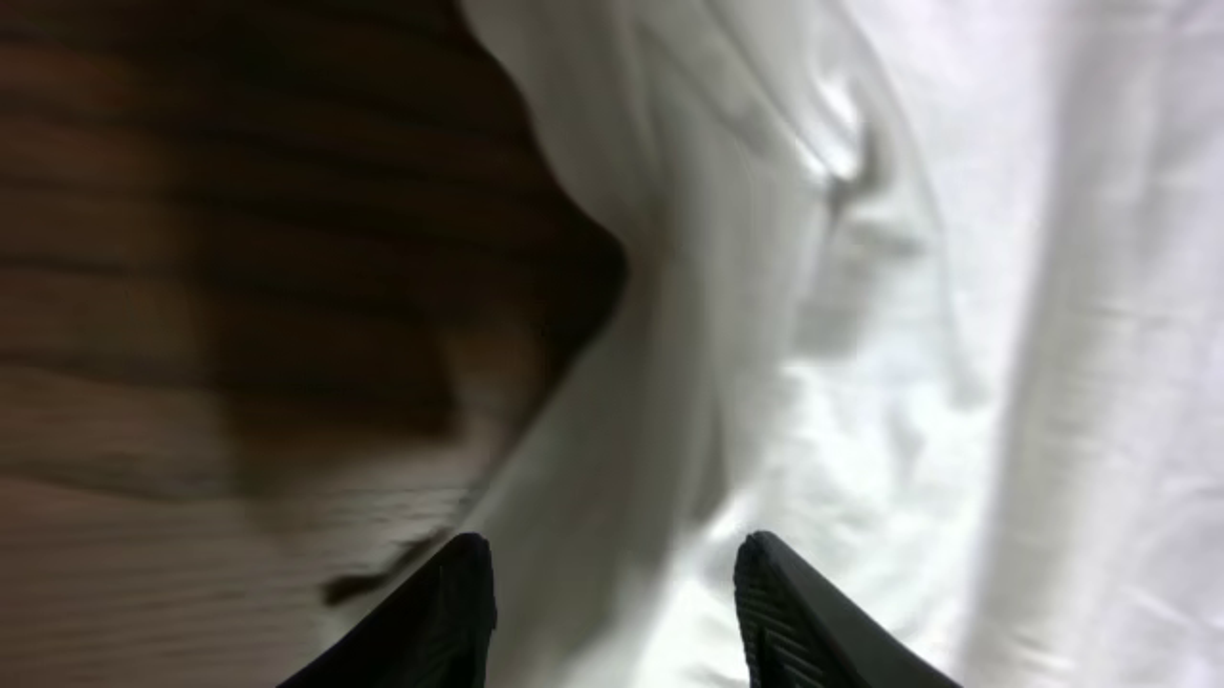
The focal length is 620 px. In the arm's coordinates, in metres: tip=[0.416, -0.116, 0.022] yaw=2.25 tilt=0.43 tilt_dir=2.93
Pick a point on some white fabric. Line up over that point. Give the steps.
White fabric: at (899, 375)
Spot straight below the gripper: (558, 484)
Gap right in the picture ≈ 0.081 m
Gap up in the picture ≈ 0.017 m
Picture right, in the arm's axes = (cos(yaw), sin(yaw)) = (cos(2.25), sin(2.25)) = (-0.628, 0.778)
Picture up, in the arm's axes = (-sin(yaw), cos(yaw)) = (-0.778, -0.628)
Move = gap right * picture right + gap up * picture up = 0.081 * (-0.628, 0.778) + 0.017 * (-0.778, -0.628) = (-0.064, 0.052) m
New position = tip + move = (0.416, -0.116) + (-0.064, 0.052) = (0.352, -0.064) m
Length of the move = sqrt((-0.064)^2 + 0.052^2) = 0.082 m
Lined up before moving (within 0.02 m)? 0.082 >= 0.02, so no
